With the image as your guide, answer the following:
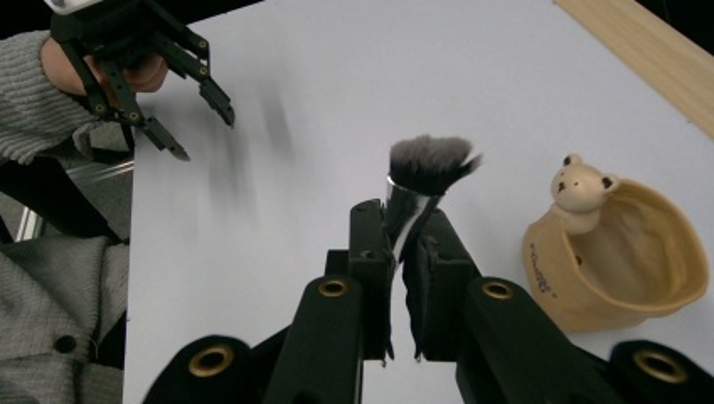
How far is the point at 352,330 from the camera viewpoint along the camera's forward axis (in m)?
0.062

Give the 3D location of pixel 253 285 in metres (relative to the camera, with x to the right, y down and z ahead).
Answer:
(-0.081, 0.066, 0.291)

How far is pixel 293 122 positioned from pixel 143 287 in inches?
8.06

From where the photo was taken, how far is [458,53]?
388mm

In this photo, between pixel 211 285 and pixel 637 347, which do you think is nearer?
pixel 637 347

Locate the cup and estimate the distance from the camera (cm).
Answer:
[620,253], 23.7 cm

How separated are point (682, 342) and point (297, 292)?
255 mm

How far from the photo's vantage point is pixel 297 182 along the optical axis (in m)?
0.335

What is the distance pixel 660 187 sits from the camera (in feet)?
0.916

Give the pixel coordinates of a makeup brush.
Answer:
(428,162)

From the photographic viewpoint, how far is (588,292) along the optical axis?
183 mm

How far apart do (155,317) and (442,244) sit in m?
0.288

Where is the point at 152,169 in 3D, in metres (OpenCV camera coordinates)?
(-0.211, -0.035, 0.377)

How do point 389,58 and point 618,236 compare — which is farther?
point 389,58

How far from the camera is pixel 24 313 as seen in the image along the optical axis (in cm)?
31.7

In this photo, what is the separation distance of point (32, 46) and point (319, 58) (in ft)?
0.857

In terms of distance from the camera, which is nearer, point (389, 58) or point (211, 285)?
point (211, 285)

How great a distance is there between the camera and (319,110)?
1.240 ft

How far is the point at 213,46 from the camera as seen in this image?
1.538 feet
